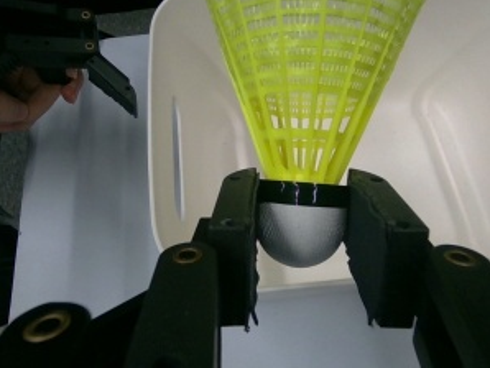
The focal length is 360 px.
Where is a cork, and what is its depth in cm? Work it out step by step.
Pixel: (301, 235)
Endpoints: (297, 267), (304, 183)
Apparent size = √((304 − 297)² + (267 − 183)²) = 84 px
Physical size ≈ 2.3 cm
Depth = focal length × physical size / apparent size = 360 × 2.3 / 84 = 9.9 cm
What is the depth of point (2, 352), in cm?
5.0
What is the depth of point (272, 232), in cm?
9.3
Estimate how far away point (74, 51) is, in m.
0.22
